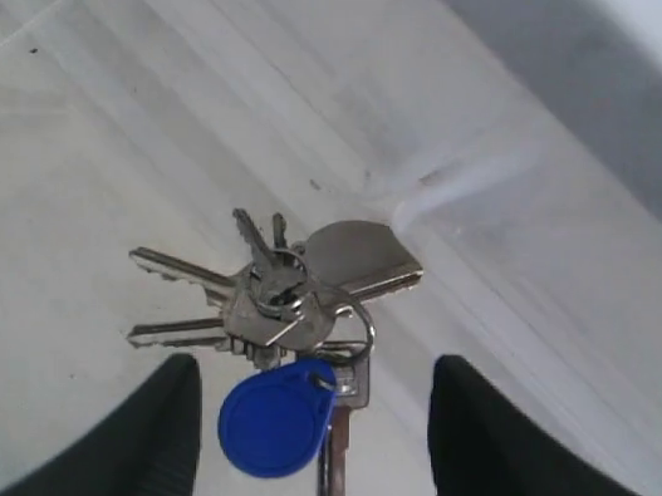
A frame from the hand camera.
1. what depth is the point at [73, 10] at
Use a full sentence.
The photo places the point at [73, 10] at a depth of 281 millimetres.
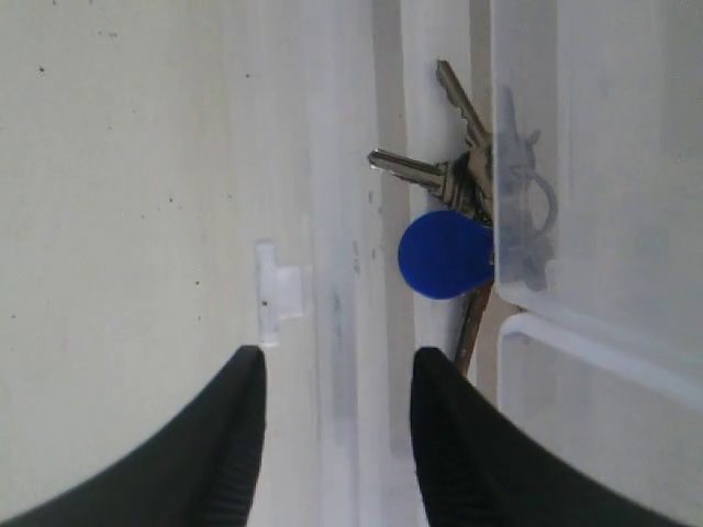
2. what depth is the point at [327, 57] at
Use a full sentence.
The photo places the point at [327, 57] at a depth of 266 millimetres.
